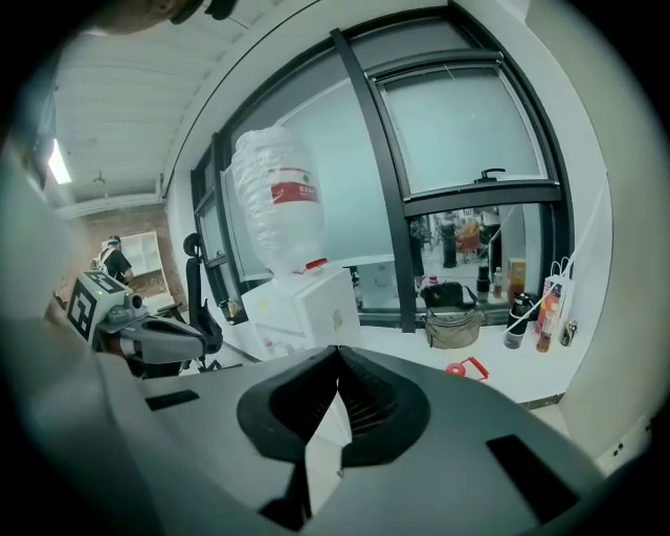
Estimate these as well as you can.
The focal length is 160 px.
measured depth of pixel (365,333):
0.92 metres
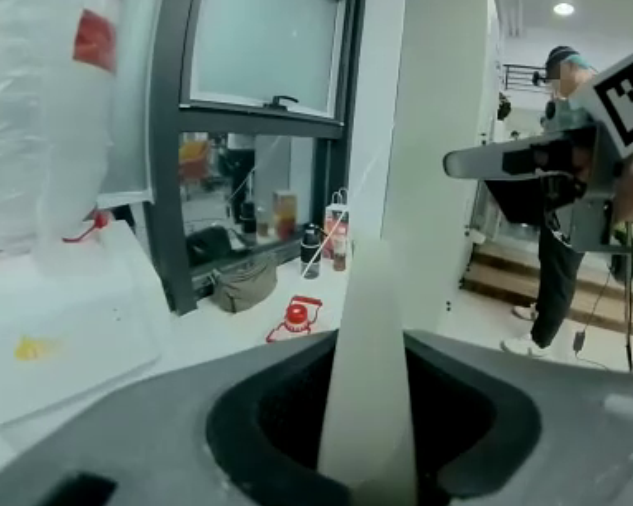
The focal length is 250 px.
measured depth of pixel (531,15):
2.73 metres
